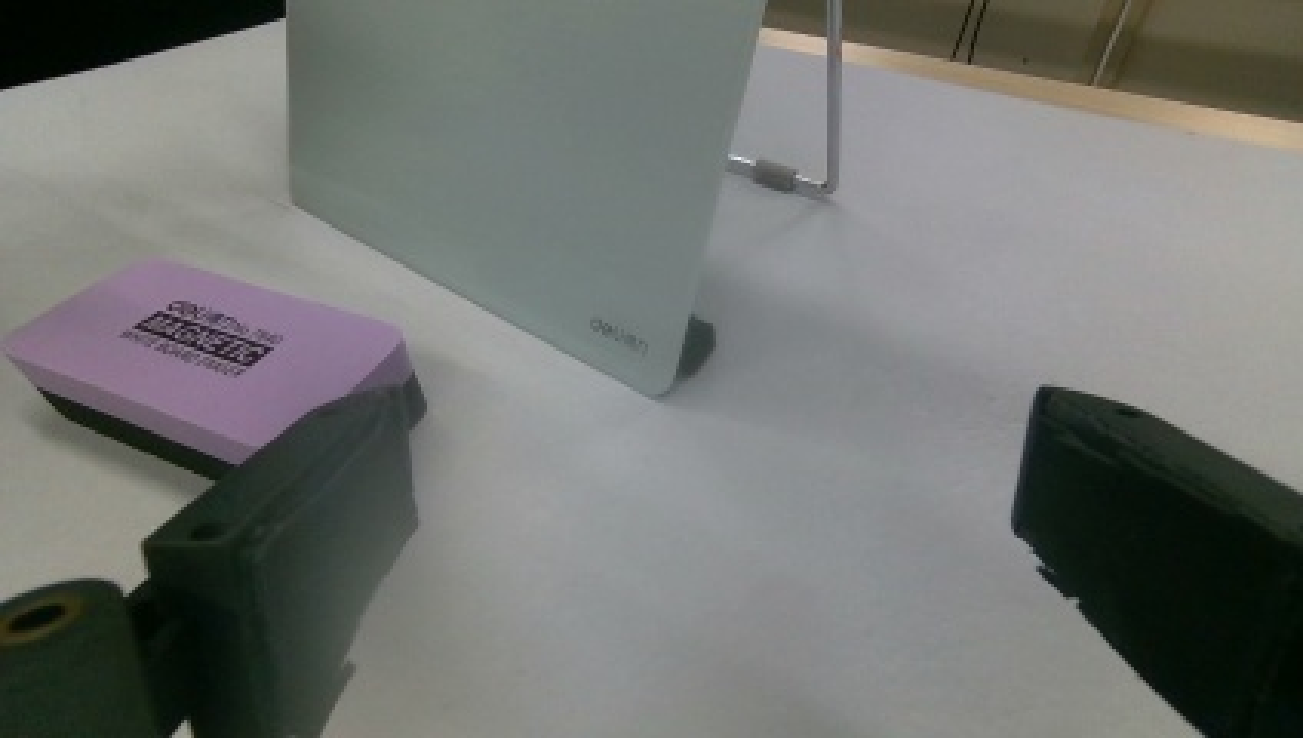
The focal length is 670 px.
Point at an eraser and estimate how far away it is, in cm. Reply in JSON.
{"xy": [182, 361], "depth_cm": 17.6}
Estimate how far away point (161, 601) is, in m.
0.055
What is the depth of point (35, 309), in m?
0.242
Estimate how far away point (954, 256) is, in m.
0.258
